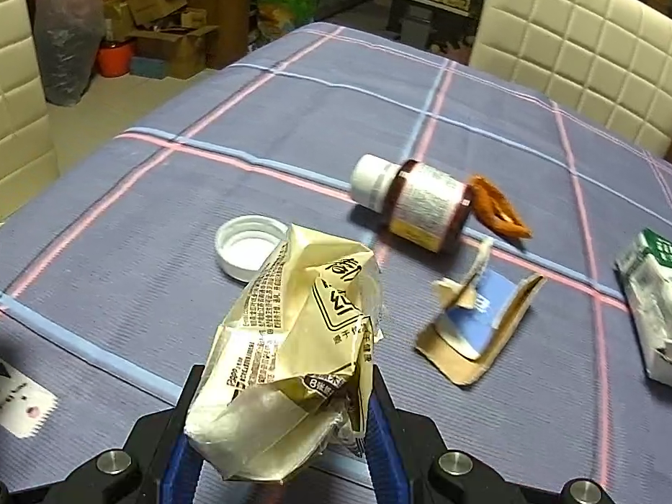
In image terms, which way, left or right, should the gripper shift to go from the yellow snack wrapper seen at (287, 376) over to the brown pill bottle seen at (420, 201)?
Right.

Viewed upside down, would the brown pill bottle seen at (420, 201) look higher in the photo than the yellow snack wrapper seen at (287, 376)?
No.

If the brown pill bottle seen at (420, 201) slides right in the image, does the sideways gap between it and the yellow snack wrapper seen at (287, 376) get smaller?
No.

A list sorted from nearest to farthest from the camera puts the yellow snack wrapper seen at (287, 376) before the brown pill bottle seen at (420, 201). Is that order wrong or correct?
Correct.

